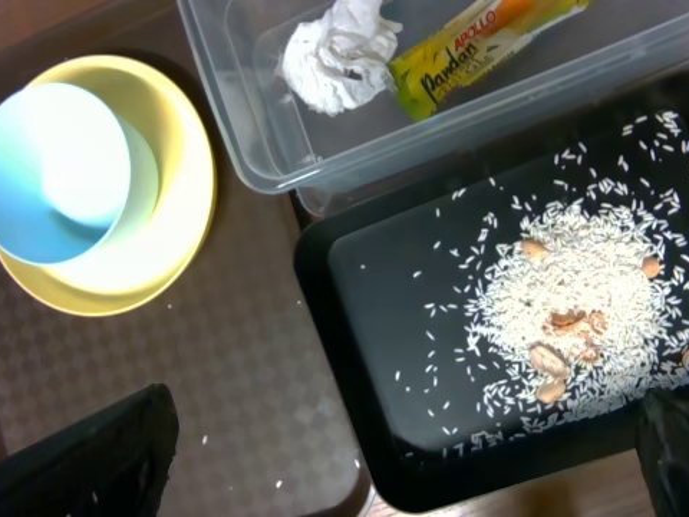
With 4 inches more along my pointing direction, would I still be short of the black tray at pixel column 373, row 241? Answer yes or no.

yes

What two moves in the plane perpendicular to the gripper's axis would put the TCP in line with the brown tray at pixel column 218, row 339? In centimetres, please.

To line the gripper up with the brown tray at pixel column 218, row 339 in its own frame, it should move 13.2 centimetres to the left and 12.2 centimetres down.

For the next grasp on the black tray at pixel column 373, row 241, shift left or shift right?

The lateral correction needed for the black tray at pixel column 373, row 241 is to the left.

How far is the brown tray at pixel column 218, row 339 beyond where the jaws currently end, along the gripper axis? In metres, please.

Along the gripper's pointing direction, the brown tray at pixel column 218, row 339 lies ahead of the fingertips by 0.206 metres.

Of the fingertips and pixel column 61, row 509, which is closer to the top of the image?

The fingertips are closer to the top edge than pixel column 61, row 509.

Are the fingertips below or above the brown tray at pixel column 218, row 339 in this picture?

In the picture, the fingertips are below the brown tray at pixel column 218, row 339.

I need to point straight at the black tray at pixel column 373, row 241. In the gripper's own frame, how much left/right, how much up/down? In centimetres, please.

To line the gripper up with the black tray at pixel column 373, row 241 in its own frame, it should move 2.0 centimetres to the left and 5.2 centimetres down.

